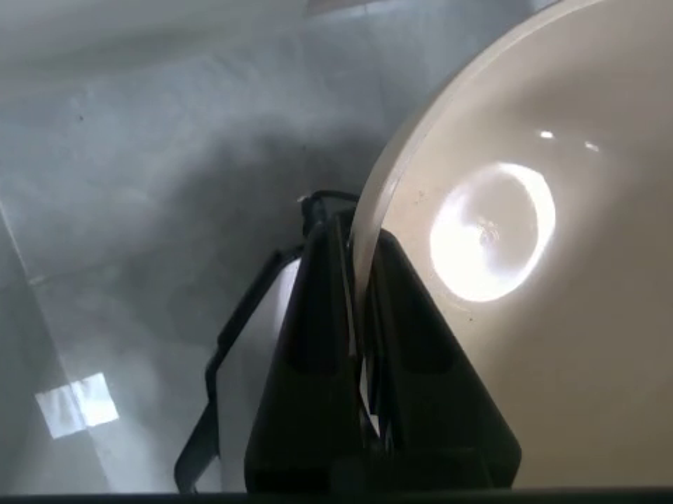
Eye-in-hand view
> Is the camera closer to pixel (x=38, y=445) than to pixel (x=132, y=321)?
Yes.
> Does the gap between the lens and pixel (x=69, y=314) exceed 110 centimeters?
No.
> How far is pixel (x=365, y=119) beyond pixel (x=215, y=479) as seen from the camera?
Around 12.1 centimeters.
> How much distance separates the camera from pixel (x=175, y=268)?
Around 65.5 centimeters.
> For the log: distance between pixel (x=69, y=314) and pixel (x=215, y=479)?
Around 32.3 centimeters.
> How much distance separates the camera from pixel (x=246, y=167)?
Around 63.9 centimeters.
